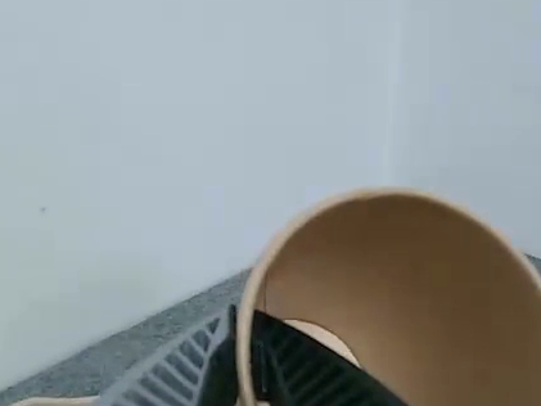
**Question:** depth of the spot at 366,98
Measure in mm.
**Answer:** 643 millimetres, roughly.

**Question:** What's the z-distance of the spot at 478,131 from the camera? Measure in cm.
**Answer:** It's roughly 62.2 centimetres from the lens.

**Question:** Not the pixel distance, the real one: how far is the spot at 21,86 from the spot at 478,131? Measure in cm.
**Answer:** I get 45.2 centimetres.

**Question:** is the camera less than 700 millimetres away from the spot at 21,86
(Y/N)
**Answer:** Y

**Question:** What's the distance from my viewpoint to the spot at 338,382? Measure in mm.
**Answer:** Close to 102 millimetres.

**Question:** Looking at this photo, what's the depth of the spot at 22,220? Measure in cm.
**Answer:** Its depth is about 40.9 centimetres.

